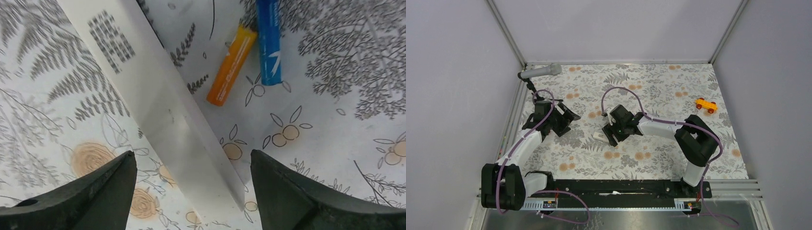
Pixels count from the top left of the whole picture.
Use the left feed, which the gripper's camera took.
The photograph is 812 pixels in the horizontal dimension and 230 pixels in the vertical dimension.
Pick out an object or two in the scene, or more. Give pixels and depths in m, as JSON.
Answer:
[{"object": "orange battery", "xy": [231, 65], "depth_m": 0.135}]

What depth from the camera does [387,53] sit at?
130 millimetres

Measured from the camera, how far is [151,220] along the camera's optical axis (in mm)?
190

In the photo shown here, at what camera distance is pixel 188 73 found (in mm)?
148

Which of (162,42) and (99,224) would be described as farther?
(162,42)

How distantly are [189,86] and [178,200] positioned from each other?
83mm

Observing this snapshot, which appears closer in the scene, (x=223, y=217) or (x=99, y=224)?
(x=99, y=224)

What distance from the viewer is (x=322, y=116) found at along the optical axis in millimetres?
145

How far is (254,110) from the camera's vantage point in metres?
0.149

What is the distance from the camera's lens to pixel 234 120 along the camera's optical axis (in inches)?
6.04

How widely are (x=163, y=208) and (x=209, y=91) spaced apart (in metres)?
0.096

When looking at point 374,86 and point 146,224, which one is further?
point 146,224

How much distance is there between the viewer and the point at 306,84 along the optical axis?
0.140 metres

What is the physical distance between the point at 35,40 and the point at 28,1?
0.072 feet

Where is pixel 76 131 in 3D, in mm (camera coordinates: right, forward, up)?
(-87, 174, -11)

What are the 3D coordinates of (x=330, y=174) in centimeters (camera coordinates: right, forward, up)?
(7.7, 15.6, -3.6)

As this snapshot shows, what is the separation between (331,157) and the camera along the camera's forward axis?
5.98 inches

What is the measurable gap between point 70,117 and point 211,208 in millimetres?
111
